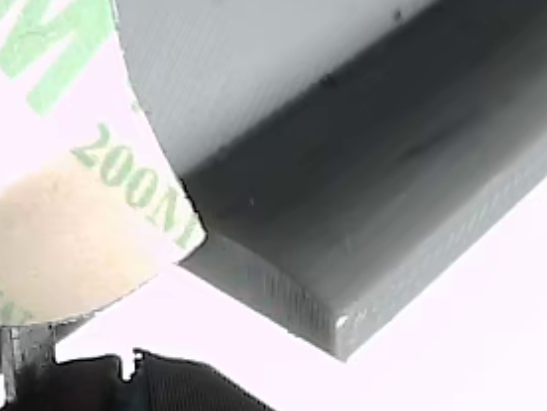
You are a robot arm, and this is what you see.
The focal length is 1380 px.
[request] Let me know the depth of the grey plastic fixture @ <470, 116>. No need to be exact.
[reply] 14 centimeters.
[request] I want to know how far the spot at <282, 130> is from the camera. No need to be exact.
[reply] I'd say 13 centimeters.
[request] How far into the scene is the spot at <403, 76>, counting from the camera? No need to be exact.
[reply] The depth is 14 centimeters.
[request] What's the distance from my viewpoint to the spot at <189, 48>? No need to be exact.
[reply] The camera is 12 centimeters from the spot at <189, 48>.
